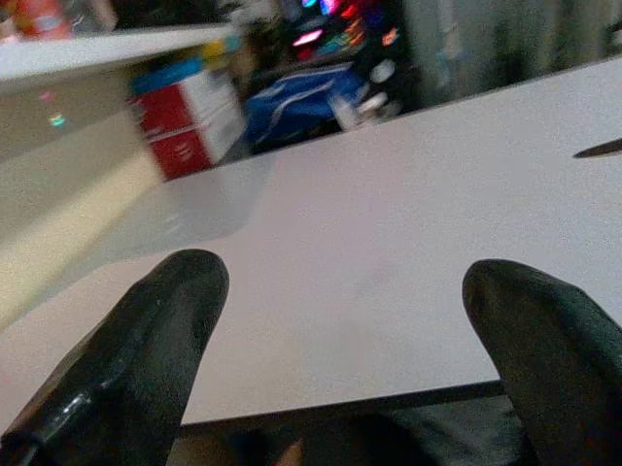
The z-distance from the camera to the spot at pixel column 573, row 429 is 66 mm.
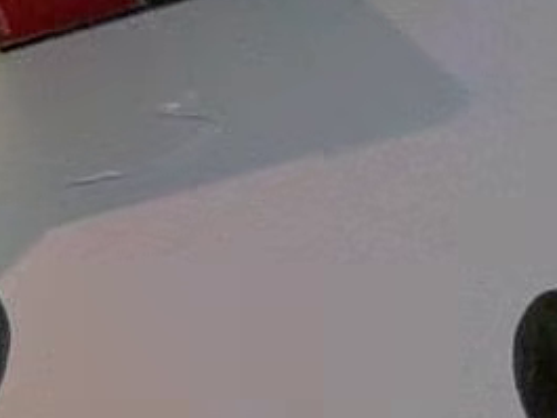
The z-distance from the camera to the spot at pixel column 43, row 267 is 409 mm.
